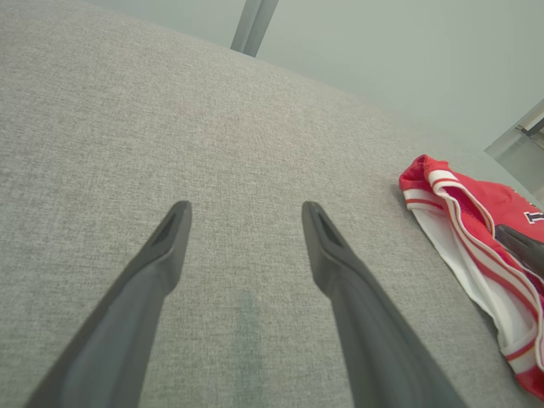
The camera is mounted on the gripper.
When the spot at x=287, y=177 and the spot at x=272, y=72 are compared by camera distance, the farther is the spot at x=272, y=72.
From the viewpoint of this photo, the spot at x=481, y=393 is 17 cm away.
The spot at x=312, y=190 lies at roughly 20 cm from the camera.
